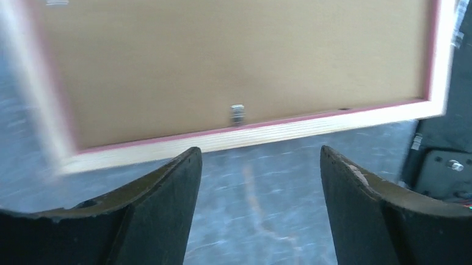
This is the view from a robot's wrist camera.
Depth to the small metal clip at (x=238, y=108), please. I need it in centimetres. No need to be exact.

23

Depth to the brown backing at (x=178, y=45), please. I need it in centimetres. No need to be exact.

21

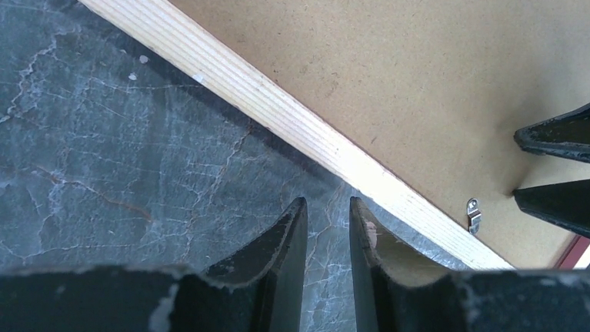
Depth to the small metal clip at (x=474, y=213), please. I need it in centimetres. No need to be exact.

19

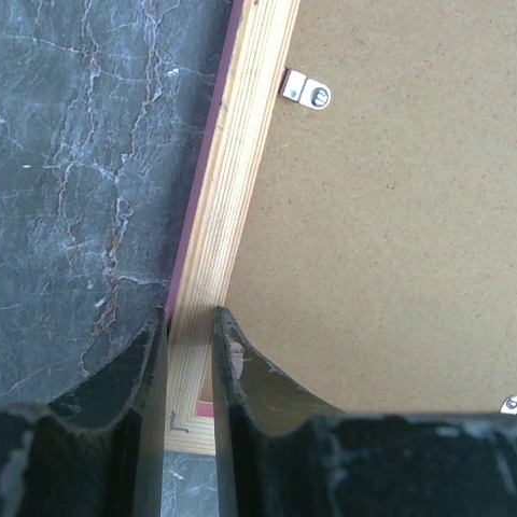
Depth to the metal clip at (x=304, y=91), please. I need it in centimetres. No need to be exact.

14

